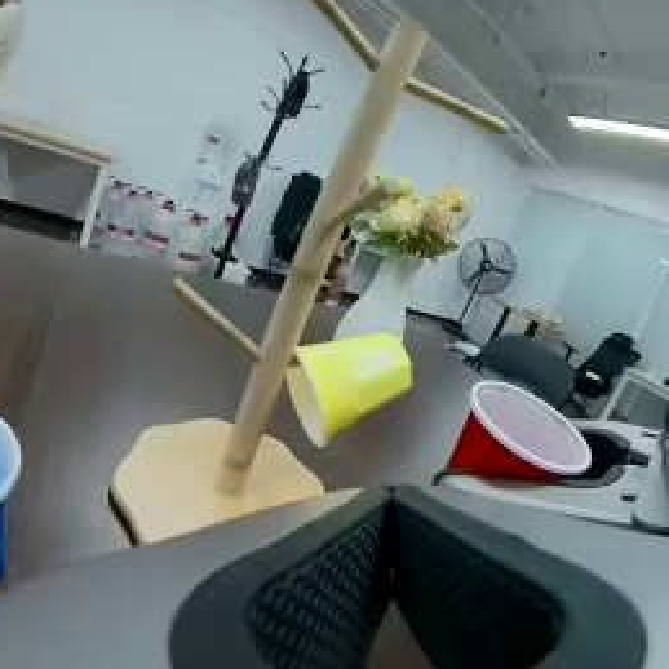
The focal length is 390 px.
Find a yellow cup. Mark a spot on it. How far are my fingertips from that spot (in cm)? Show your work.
Where the fingertips would meet: pixel (409, 473), depth ≈ 11.0 cm
Yellow cup: pixel (337, 380), depth ≈ 23.6 cm
Ahead = object depth − fingertip depth = 23.6 − 11.0 = 12.6 cm
Right of the fingertips ≈ -3.6 cm
Down from the fingertips ≈ 0.0 cm
Distance = √(ahead² + right² + down²) = √(12.6² + (-3.6)² + 0.0²) = 13.1 cm
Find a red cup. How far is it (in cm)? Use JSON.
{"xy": [520, 424], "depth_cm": 22.6}
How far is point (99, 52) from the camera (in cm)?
222.3
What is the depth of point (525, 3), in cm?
331.5
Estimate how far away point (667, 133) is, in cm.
287.4
